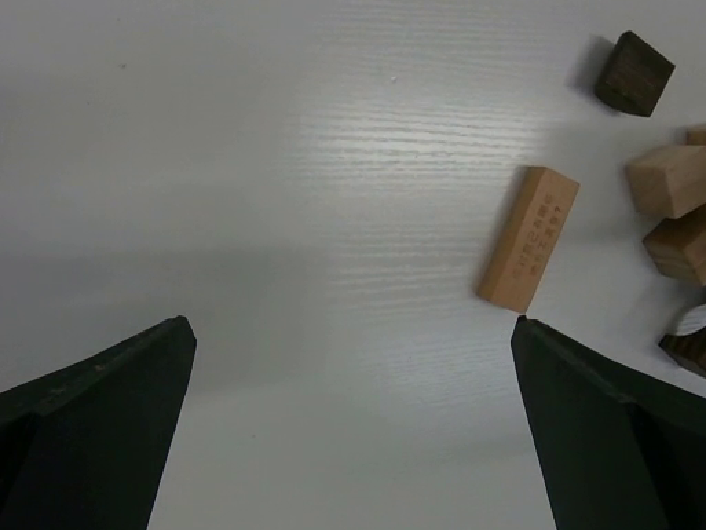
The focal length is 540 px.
[request] Would rotating the camera to the right push the dark cube at x=635, y=75 further from the centre of view?
[reply] No
[request] Which side of the frame, right or left, holds the dark cube at x=635, y=75?
[reply] Right
[request] With a dark bar growing down from the image's top, would the dark cube at x=635, y=75 stay uncovered longer than the tan bar at x=529, y=236?
[reply] No
[request] If only the tan bar at x=529, y=236 can be moved, which way, right or left, should it go in the camera image to line up with the gripper?
[reply] Left
